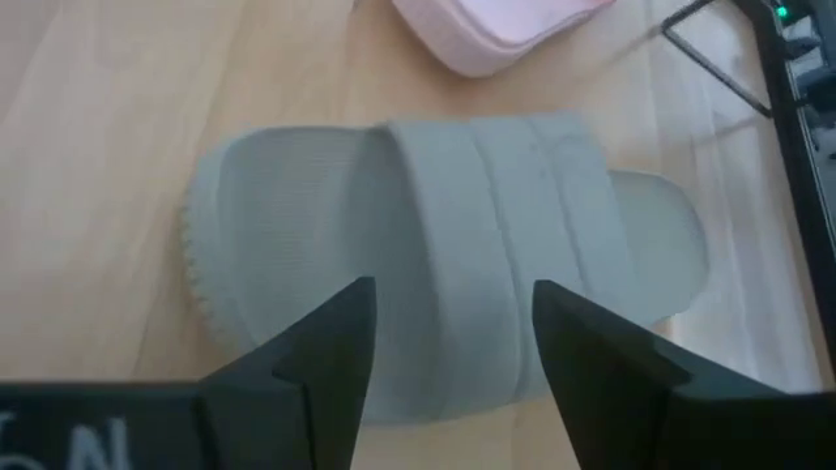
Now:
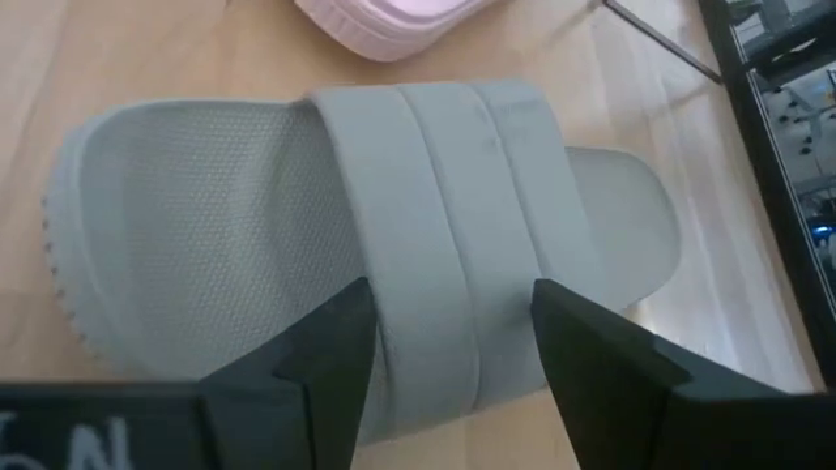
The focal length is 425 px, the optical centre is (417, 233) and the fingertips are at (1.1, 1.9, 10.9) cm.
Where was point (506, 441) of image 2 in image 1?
[547, 425]
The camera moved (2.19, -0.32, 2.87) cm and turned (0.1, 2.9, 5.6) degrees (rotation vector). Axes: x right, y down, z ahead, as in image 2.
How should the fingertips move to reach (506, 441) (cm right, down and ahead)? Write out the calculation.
Match in image 1: (547, 425)
Lens distortion: small
Without the rotation = (547, 425) rotated by (-0.1, -2.9, -5.6) degrees = (542, 411)
Disparity in x = 542 - 506 = 36 px
Pixels from centre = 542 - 417 = 125 px
Depth = (focal length * move right - pixels from centre * move ahead) / disparity = (425 * 2.19 - 125 * 2.87) / 36 = (930.75 - 358.75) / 36 = 572 / 36 = 15.9 cm
Right of the camera = (x - centre x) * depth / focal length = (506 - 417) * 15.9 / 425 = 3.3 cm
Down from the camera = (y - centre y) * depth / focal length = (441 - 233) * 15.9 / 425 = 7.8 cm
Offset = (right, down, depth) - fingertips = (3.3, 7.8, 15.9) - (1.1, 1.9, 10.9) = (2.2, 5.9, 5.0) cm
Between the fingers? no
